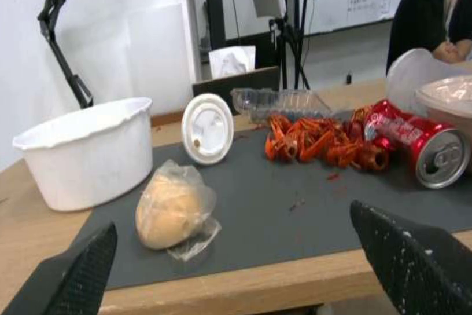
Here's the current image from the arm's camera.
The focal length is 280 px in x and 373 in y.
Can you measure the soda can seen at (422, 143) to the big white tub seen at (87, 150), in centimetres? approx. 41.7 centimetres
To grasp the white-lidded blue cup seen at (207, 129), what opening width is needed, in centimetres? approx. 9.0 centimetres
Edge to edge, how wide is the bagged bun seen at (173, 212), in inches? approx. 3.6 inches
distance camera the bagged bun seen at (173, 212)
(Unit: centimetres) approx. 30.0 centimetres
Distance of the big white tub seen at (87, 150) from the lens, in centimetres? approx. 39.5 centimetres
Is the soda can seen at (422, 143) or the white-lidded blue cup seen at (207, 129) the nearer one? the soda can
